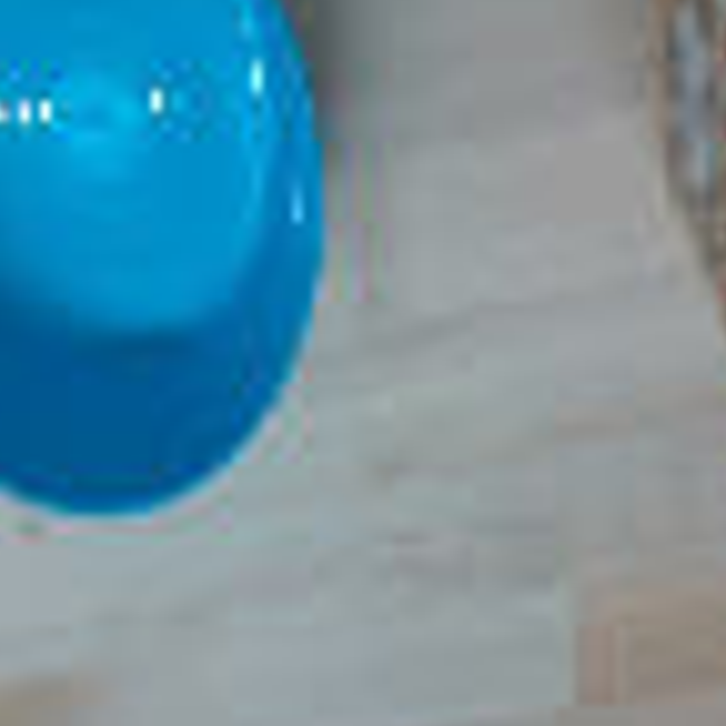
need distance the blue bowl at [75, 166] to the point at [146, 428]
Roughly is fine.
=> About 6 centimeters.
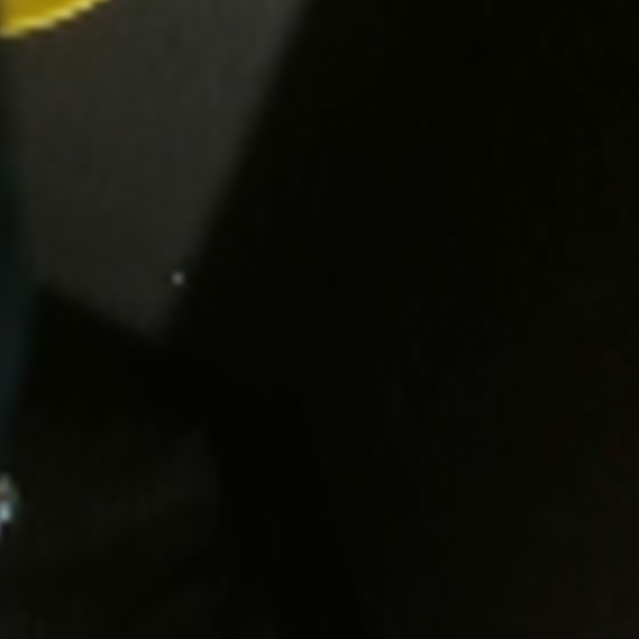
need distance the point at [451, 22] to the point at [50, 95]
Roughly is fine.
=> About 19 centimeters.
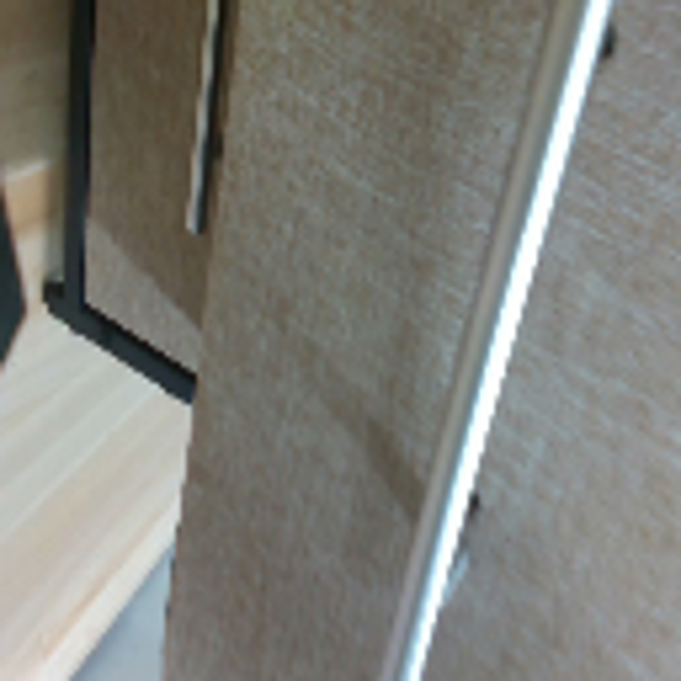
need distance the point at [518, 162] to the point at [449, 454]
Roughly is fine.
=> About 5 centimeters.
